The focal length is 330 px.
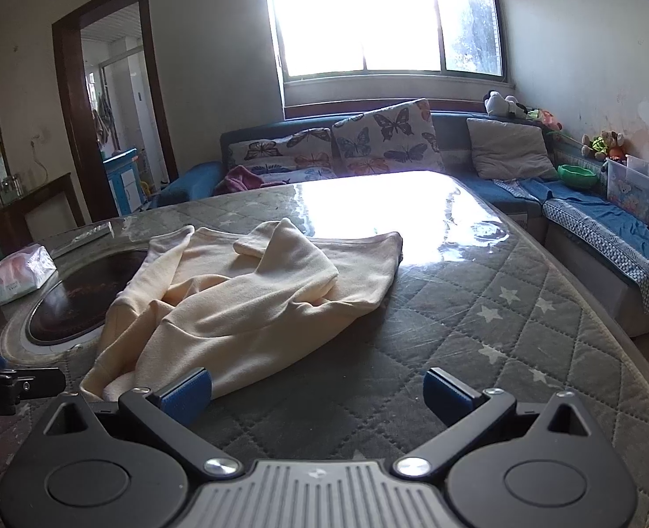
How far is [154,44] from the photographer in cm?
159.1

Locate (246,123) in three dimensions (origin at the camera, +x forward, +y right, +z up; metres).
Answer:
(1.937, -0.490, 0.909)

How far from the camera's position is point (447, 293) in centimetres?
29.4

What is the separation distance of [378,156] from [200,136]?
1148mm

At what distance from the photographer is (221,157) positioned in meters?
2.01

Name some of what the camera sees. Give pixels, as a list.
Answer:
- blue sofa (603, 224)

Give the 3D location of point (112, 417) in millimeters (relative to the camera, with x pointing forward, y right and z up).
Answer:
(70, -59, -41)

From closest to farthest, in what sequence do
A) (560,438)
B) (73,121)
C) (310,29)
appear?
(560,438)
(73,121)
(310,29)

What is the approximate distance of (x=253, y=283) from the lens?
31.1 centimetres

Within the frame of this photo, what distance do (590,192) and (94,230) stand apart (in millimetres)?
2260

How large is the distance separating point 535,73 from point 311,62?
190.3 centimetres

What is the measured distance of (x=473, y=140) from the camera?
1.85 metres

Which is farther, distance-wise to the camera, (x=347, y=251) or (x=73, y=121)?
(x=73, y=121)

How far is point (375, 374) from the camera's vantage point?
22.0 cm

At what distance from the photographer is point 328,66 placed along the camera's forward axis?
2.43 meters

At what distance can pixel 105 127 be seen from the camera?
2.98 m

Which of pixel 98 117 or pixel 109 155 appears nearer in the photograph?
pixel 98 117

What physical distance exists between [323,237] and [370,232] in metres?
0.06
